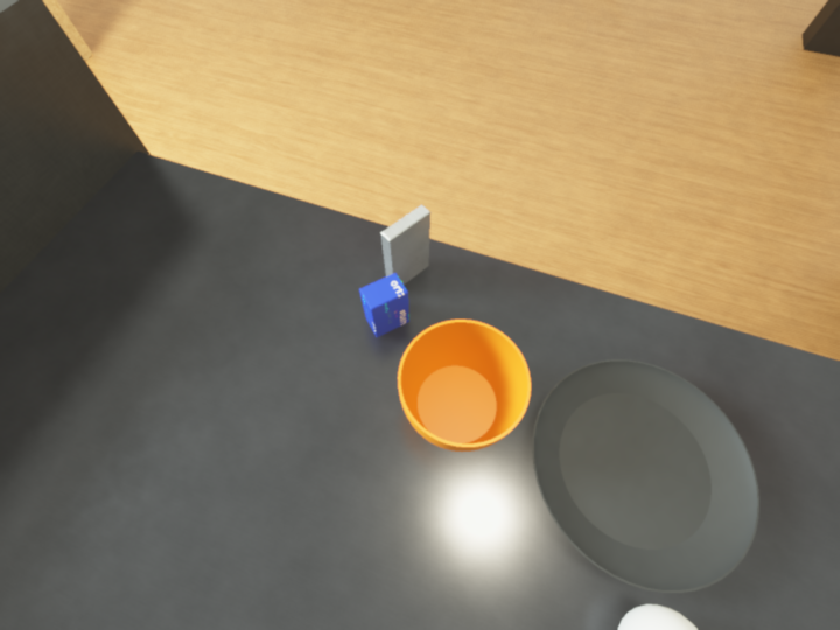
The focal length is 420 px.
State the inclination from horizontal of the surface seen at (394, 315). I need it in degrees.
90

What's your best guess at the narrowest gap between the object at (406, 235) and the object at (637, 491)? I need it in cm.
16.3

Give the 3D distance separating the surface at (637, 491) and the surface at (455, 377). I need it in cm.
16.2

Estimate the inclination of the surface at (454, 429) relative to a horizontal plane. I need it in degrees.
0

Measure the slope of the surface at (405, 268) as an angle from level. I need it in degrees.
90

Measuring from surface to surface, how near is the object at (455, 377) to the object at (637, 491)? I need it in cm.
2.1

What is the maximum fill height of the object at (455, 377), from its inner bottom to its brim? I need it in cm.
6.2

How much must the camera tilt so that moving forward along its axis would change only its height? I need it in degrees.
27

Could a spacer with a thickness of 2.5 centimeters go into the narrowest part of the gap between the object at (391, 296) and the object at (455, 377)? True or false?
True.

